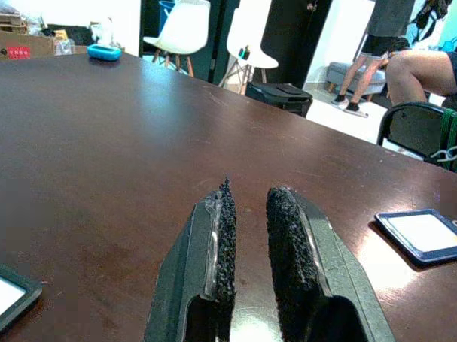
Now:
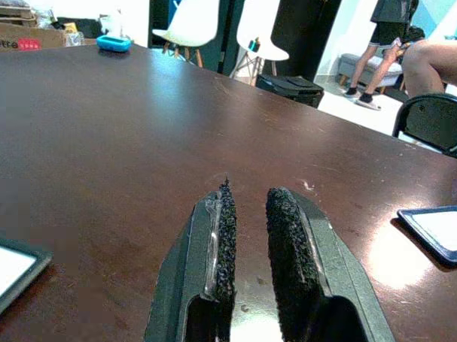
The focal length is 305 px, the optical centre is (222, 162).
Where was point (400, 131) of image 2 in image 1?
[385, 138]
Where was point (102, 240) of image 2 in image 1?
[90, 243]
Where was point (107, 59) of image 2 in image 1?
[97, 67]
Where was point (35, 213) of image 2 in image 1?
[25, 218]
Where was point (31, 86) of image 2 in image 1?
[21, 93]
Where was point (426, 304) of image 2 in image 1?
[398, 302]
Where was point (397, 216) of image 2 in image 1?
[374, 219]
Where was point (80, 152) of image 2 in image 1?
[70, 159]
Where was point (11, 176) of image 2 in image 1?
[1, 182]
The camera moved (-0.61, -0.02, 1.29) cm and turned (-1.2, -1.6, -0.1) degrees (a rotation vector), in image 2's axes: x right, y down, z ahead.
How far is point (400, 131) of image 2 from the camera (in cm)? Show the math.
Same point in image 1: (385, 138)
Lens distortion: small
Without the rotation = (385, 138) rotated by (1.2, 1.6, 0.1) degrees = (396, 131)
Shift in x = 396 - 400 = -4 px, too small to triangulate
Estimated depth ~ 84.9 cm
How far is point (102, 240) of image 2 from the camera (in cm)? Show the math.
Same point in image 1: (90, 243)
Lens distortion: small
Without the rotation = (90, 243) rotated by (1.2, 1.6, 0.1) degrees = (101, 235)
Shift in y = 235 - 240 = -5 px, too small to triangulate
Estimated depth ~ 22.9 cm
